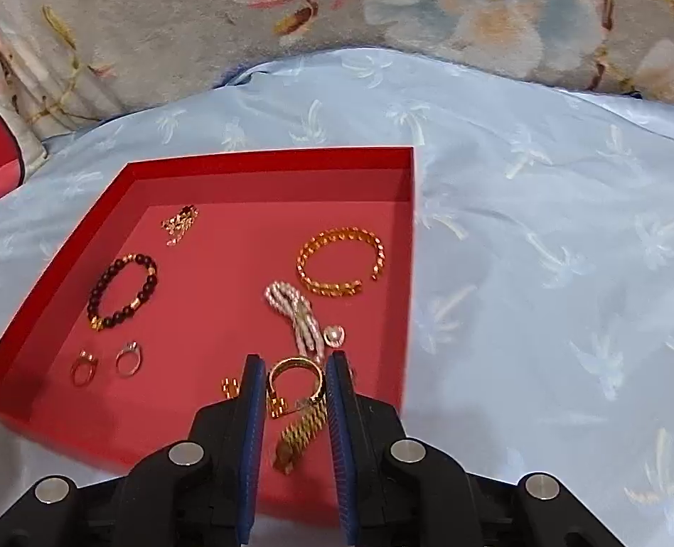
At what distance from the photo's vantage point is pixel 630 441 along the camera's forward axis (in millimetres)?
182

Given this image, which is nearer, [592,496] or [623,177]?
[592,496]

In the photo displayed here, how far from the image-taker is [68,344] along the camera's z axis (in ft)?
0.885

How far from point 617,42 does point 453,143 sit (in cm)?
20.4

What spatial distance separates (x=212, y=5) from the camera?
1.193 feet

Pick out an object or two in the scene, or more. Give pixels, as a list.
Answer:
- gold watch band (296,423)

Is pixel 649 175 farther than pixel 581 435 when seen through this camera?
Yes

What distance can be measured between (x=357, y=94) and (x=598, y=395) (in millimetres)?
300

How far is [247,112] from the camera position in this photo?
15.74 inches

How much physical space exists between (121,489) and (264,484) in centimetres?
14.9

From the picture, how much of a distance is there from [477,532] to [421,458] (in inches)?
0.81

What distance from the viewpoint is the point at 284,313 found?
0.268 meters

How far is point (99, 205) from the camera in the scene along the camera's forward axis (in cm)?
30.8

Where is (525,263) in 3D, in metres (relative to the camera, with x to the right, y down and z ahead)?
(0.125, -0.006, 0.272)

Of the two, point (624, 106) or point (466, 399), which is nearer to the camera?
point (466, 399)

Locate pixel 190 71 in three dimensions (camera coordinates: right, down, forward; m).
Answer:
(-0.162, -0.229, 0.439)

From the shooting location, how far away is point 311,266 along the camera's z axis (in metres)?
0.296

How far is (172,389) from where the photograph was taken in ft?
0.790
